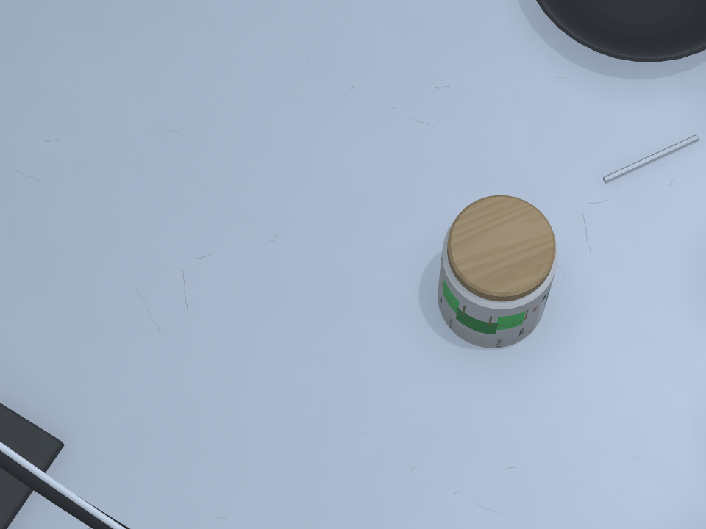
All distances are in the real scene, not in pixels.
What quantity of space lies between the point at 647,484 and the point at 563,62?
13.12 inches

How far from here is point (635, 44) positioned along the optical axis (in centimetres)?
136.7

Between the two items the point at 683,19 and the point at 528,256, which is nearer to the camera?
the point at 528,256

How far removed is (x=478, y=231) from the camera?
1205mm

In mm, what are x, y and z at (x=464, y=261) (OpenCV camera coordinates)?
(75, -2, 1198)

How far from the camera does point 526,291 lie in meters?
1.193

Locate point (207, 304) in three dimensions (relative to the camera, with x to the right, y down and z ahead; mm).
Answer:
(-107, 29, 1315)

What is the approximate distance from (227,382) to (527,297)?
0.235m

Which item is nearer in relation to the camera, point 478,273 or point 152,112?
point 478,273

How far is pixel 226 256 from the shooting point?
1327mm

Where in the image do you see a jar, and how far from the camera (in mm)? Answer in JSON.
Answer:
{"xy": [496, 271], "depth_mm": 1196}

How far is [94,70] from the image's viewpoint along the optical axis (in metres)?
1.378

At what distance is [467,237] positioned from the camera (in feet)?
3.949

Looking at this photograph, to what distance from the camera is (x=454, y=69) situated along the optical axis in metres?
1.375

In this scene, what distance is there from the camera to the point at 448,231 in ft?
4.021

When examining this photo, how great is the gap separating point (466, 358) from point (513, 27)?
0.270m

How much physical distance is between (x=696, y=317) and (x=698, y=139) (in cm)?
14.0

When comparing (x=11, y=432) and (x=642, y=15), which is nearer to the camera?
(x=11, y=432)
